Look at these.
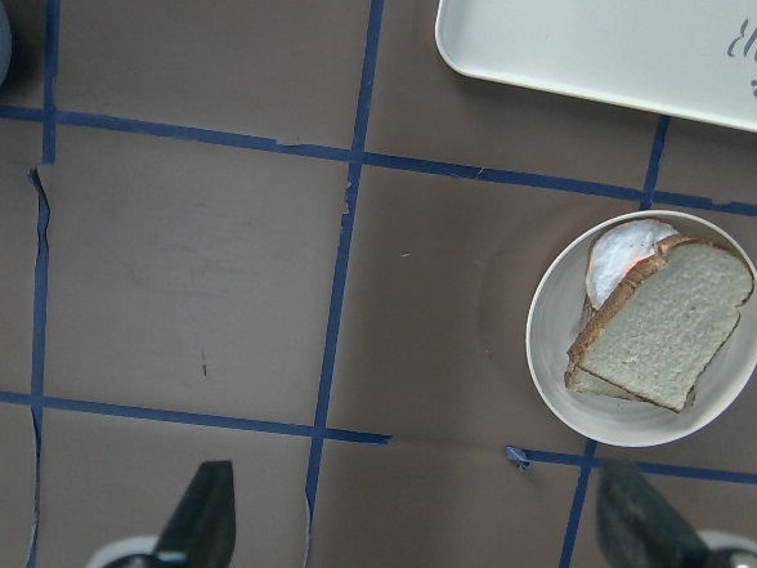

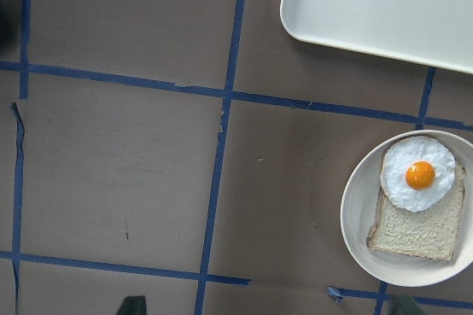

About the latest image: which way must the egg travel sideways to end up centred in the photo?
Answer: left
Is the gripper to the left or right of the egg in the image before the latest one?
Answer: left
